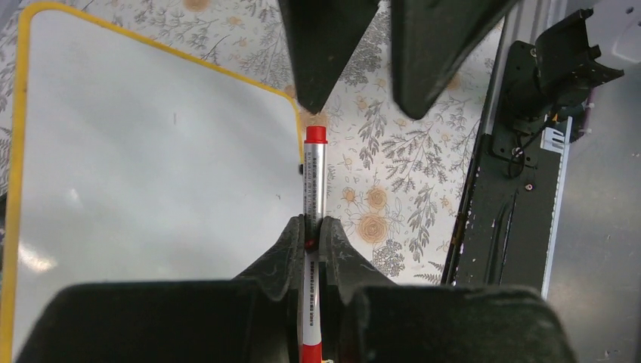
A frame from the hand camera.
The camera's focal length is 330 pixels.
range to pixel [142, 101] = 0.275 meters
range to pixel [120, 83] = 0.263 meters
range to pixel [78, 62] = 0.242 meters
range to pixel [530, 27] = 0.527 meters
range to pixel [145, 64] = 0.283 meters
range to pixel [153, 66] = 0.288 meters
